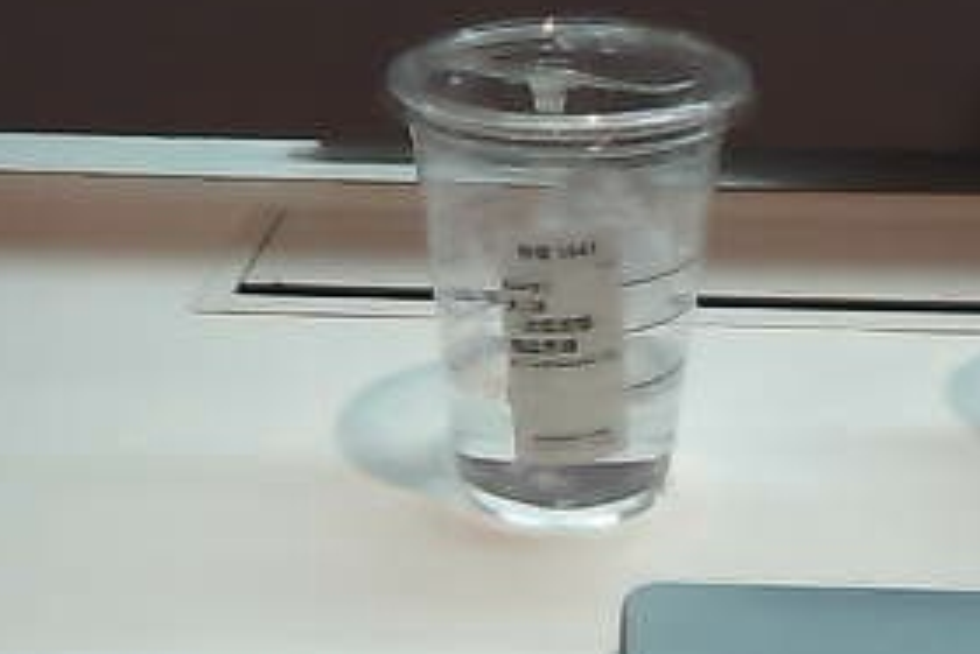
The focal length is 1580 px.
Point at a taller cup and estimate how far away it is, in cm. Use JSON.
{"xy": [565, 134], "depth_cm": 38.7}
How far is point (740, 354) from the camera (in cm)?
55.8
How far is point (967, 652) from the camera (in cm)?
36.5
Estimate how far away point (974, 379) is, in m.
0.540
